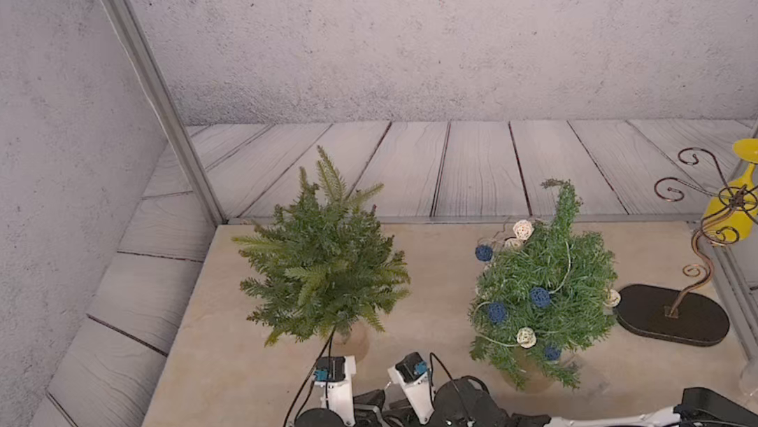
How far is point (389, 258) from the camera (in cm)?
92.1
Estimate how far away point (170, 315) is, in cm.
105.7
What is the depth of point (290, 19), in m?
0.925
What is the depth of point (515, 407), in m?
0.940
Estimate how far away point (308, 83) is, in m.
1.018
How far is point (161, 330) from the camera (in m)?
1.029
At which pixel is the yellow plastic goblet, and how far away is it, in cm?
(731, 214), 83.9 cm
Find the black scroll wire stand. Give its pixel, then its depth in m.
(738, 207), 0.823 m
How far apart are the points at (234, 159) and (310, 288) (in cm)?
55.2
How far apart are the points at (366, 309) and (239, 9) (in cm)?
56.5
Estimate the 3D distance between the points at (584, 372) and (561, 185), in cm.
44.3
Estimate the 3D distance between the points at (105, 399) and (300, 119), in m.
0.615
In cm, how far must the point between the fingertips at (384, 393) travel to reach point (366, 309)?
13.0
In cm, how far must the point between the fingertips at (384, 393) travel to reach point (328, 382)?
13.9
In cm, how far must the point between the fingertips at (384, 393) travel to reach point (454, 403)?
17.9
